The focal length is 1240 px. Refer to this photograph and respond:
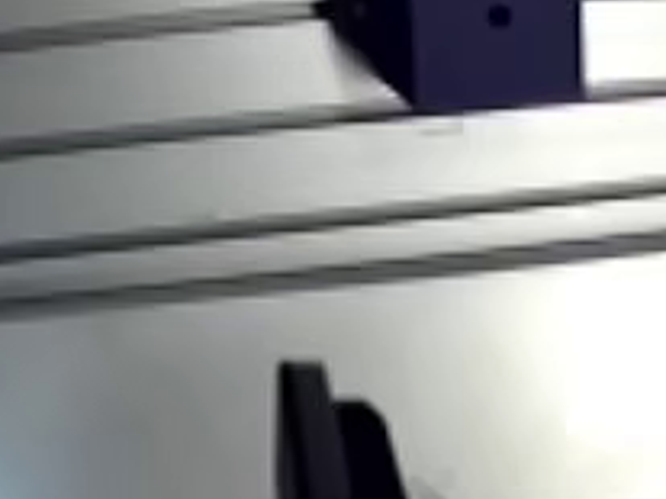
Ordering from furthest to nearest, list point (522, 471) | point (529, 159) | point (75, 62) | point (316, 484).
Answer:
point (522, 471) → point (529, 159) → point (75, 62) → point (316, 484)

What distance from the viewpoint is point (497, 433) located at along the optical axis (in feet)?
2.051

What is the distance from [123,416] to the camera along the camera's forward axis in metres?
0.592

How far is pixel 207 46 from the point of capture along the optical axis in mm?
556

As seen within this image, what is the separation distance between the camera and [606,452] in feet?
2.095

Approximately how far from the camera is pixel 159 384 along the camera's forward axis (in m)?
0.590

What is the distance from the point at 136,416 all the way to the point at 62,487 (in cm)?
5.4

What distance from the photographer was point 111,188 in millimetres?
569

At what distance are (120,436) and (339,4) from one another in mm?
233

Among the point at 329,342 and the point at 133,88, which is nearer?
the point at 133,88

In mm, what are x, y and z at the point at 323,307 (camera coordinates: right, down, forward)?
(-5, 27, 585)

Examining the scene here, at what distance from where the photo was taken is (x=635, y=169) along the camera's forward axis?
603 mm

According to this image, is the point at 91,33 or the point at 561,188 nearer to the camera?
the point at 91,33

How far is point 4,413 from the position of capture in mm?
582

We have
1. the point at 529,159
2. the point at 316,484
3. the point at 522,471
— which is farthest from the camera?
the point at 522,471

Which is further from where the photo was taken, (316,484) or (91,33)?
(91,33)

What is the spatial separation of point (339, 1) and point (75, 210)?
0.156 meters

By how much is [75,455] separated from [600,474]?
10.80 inches

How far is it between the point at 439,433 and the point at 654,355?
0.394 ft

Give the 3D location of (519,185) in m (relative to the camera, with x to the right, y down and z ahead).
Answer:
(0.091, -0.031, 0.597)

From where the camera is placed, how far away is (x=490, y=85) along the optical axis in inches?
19.99

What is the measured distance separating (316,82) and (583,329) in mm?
185

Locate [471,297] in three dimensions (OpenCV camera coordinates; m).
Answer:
(0.068, 0.023, 0.602)
